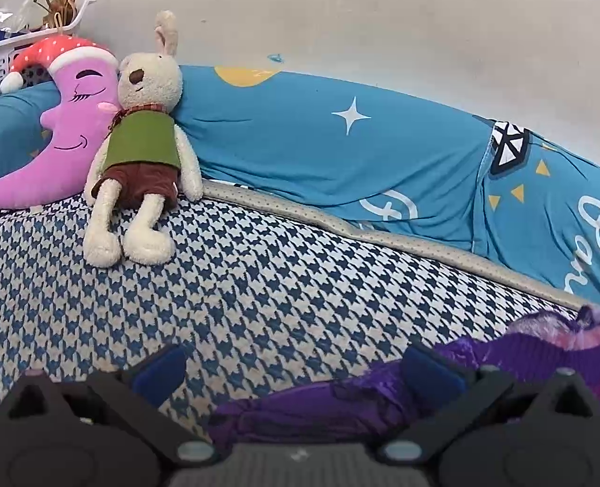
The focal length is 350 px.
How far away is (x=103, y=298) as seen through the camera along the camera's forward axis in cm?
31.6

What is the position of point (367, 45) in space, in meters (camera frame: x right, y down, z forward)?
(0.102, -0.301, 0.466)

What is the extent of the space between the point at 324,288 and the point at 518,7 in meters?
0.479

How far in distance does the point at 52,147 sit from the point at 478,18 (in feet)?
2.119

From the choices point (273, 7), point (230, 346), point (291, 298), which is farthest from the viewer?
point (273, 7)

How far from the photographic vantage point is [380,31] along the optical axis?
0.447 m

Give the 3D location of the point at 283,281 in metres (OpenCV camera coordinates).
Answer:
(-0.017, 0.039, 0.358)

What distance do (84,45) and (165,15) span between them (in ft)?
0.574

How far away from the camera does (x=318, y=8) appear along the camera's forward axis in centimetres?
46.3

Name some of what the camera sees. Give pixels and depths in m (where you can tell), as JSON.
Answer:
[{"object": "plush rabbit", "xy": [135, 147], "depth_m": 0.411}, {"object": "long blue bolster", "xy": [338, 152], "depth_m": 0.448}, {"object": "purple moon pillow", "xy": [71, 158], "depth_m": 0.426}, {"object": "purple floral garment", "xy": [527, 365]}, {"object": "houndstooth bed cover", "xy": [244, 280], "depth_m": 0.347}]

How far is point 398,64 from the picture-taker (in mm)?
462

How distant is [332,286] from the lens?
1.168 ft

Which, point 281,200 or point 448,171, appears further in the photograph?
point 281,200

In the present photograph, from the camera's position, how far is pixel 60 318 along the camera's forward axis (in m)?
0.284

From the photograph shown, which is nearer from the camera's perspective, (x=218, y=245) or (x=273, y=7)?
(x=218, y=245)

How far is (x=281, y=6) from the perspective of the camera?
0.481 meters

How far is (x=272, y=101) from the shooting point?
0.466m

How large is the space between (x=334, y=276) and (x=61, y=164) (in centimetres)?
41.7
